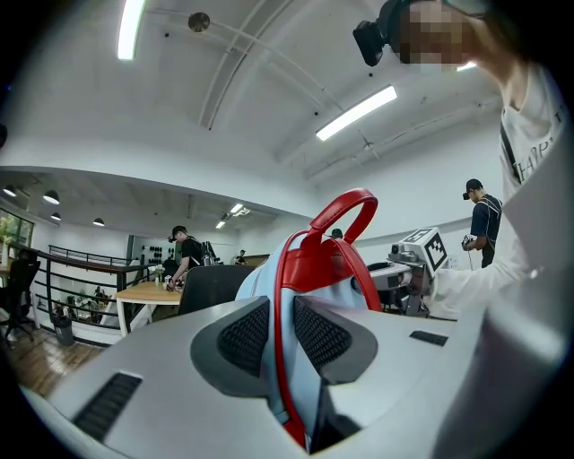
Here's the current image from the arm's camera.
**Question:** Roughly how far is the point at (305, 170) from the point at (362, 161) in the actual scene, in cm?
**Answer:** It's about 141.5 cm.

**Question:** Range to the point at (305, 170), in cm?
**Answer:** Close to 333.5 cm.

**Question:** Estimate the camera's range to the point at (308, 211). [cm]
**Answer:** Roughly 315.5 cm from the viewpoint.

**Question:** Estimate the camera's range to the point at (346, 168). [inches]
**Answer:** Close to 111.9 in.

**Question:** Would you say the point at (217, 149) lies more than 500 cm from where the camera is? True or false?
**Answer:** false

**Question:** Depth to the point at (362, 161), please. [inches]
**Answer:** The point at (362, 161) sits about 100.1 in away.

